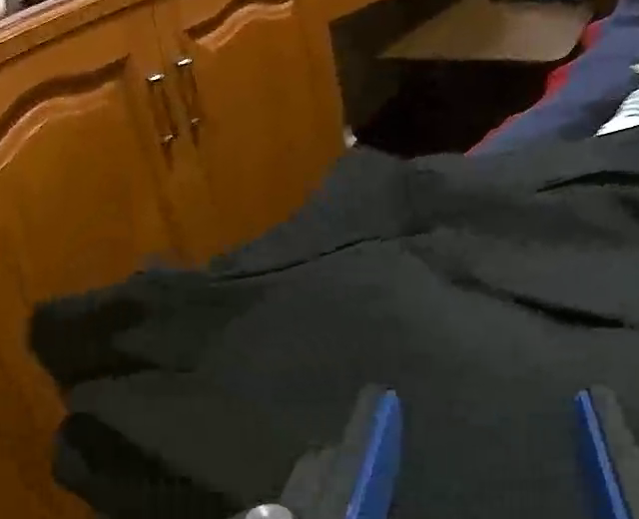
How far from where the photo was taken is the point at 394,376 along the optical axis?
18.2 cm

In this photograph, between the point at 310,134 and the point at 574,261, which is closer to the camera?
the point at 574,261

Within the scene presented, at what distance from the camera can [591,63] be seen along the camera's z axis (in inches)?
32.07

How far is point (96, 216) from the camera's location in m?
0.764

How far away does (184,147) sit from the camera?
86.4cm

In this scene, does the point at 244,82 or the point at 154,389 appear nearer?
the point at 154,389

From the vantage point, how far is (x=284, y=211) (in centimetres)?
107.9

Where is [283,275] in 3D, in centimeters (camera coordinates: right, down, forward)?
(-1.3, 0.6, 21.0)

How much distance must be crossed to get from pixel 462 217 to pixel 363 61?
123.1cm

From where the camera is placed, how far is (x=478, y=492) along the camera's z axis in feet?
0.492

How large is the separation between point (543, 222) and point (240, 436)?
169 millimetres

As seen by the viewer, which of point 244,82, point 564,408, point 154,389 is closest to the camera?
point 564,408

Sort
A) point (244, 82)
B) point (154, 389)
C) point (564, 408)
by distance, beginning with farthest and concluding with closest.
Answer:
point (244, 82)
point (154, 389)
point (564, 408)

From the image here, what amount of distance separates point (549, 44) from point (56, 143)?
0.971 m

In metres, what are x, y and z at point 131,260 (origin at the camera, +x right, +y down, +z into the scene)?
(-0.263, 0.003, 0.824)

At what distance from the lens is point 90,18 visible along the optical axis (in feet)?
2.253

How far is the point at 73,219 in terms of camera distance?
0.734 meters

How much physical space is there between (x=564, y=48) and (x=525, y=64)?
94 millimetres

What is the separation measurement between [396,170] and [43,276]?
1.894 ft

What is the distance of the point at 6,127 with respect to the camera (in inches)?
24.99

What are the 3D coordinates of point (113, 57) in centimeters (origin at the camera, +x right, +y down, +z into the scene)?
(-27.8, -25.0, 73.5)

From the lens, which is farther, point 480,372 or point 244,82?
point 244,82

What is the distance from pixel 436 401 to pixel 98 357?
0.363 ft
